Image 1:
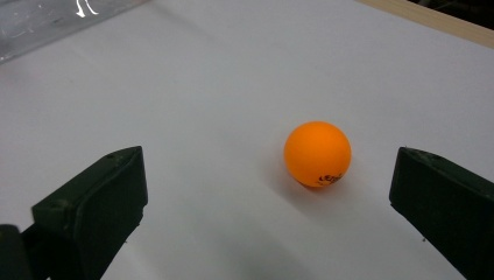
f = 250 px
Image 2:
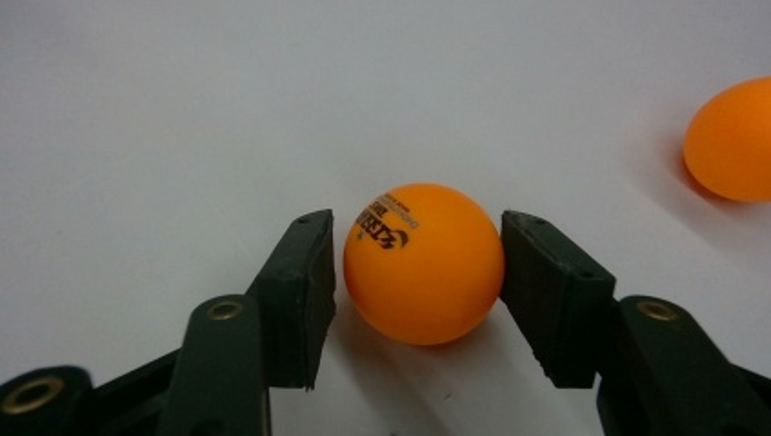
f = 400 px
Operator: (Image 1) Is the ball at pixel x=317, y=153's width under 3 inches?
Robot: yes
